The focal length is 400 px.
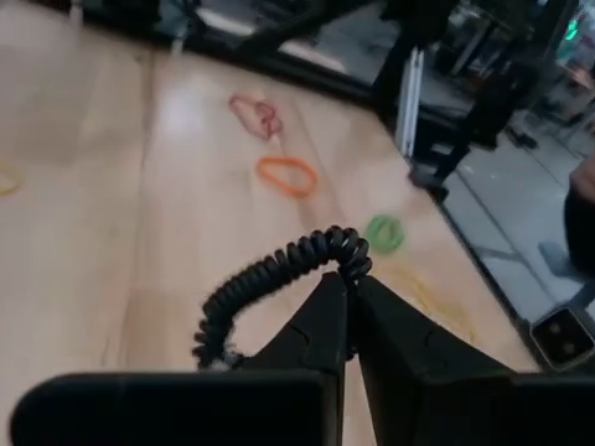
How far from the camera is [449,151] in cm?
71.4

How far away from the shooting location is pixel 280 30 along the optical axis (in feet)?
1.713

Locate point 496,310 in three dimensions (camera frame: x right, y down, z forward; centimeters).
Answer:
(19.0, 8.3, 37.3)

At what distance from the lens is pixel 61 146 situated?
30.2 cm

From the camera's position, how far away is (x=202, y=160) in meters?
0.359

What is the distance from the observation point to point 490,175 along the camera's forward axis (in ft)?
10.262

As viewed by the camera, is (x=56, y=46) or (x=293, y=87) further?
(x=293, y=87)

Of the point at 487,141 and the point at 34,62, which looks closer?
the point at 34,62

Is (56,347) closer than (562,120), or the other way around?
(56,347)

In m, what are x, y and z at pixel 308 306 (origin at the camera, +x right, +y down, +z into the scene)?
(0.002, 0.018, 0.085)

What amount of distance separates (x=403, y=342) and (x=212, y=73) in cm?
48.7

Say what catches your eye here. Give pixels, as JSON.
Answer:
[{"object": "black coiled band", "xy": [274, 275]}]

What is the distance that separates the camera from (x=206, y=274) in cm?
27.0

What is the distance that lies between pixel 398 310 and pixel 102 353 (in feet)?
0.593

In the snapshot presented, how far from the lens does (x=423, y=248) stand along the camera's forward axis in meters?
0.401

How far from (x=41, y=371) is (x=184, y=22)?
0.444 m

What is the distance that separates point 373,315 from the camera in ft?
0.262

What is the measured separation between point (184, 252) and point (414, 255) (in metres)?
0.220
